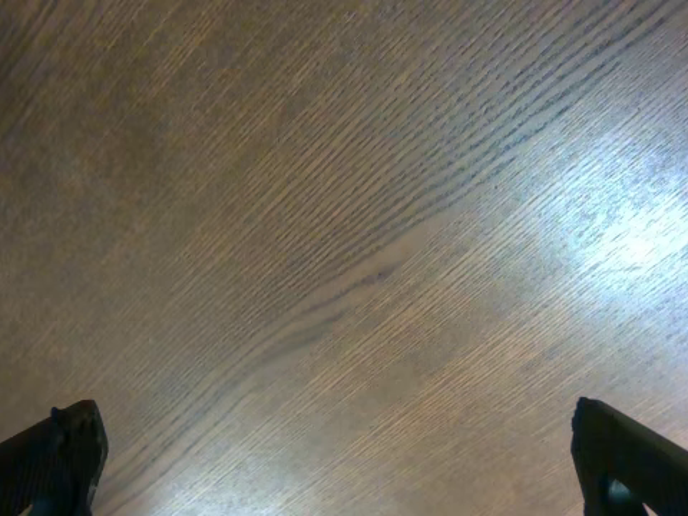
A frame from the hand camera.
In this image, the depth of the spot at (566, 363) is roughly 10.3 inches.
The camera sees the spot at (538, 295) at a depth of 9.6 inches.
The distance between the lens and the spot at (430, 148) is 8.3 inches.
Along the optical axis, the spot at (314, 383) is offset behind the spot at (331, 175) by 1.8 inches.
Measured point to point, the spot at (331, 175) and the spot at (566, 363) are 6.6 inches apart.
